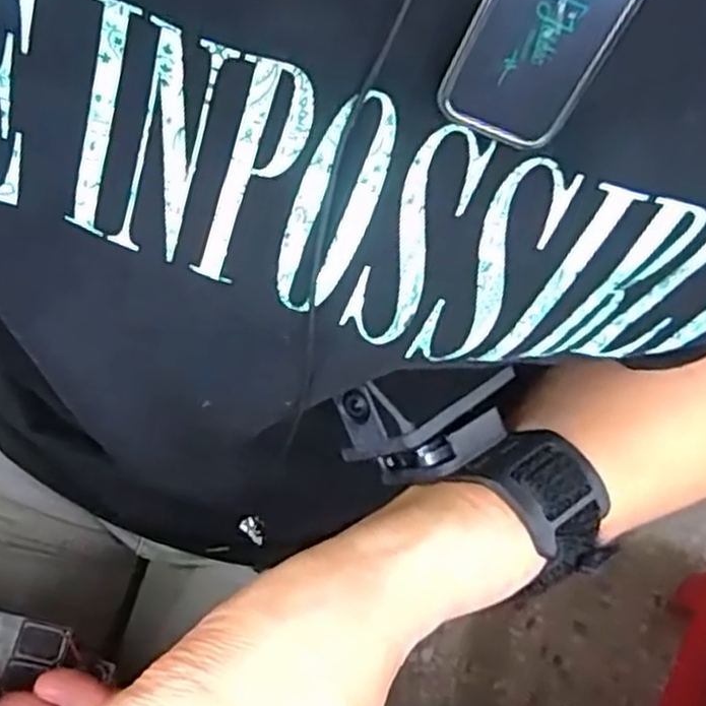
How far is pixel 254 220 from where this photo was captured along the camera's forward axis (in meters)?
0.21

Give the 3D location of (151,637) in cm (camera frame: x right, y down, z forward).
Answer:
(-11.7, 16.4, 42.4)

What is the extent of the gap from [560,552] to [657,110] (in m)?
0.13

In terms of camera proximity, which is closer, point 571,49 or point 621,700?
point 571,49

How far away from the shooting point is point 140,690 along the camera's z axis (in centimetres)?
18.9

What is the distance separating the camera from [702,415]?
294 mm

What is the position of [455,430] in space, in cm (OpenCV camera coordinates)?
(3.2, 2.7, 26.9)

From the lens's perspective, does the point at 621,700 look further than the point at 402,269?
Yes

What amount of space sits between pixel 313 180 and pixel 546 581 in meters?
0.14

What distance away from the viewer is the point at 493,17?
16.4 centimetres

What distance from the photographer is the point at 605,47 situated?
0.17 m

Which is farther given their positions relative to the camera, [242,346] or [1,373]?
[1,373]

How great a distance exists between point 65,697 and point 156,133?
166mm

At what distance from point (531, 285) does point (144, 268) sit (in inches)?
4.08

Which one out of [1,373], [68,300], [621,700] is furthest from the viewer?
[621,700]

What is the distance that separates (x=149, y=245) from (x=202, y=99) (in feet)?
0.14

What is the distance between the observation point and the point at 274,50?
0.18 meters

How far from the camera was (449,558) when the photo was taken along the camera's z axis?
23.0 centimetres

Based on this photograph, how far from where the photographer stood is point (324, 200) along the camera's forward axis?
200mm

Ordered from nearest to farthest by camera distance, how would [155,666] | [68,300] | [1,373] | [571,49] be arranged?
[571,49], [155,666], [68,300], [1,373]

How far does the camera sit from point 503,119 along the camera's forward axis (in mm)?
175

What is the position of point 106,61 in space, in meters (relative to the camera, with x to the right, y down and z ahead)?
(-0.060, -0.069, 0.184)

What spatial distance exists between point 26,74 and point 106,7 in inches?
1.02
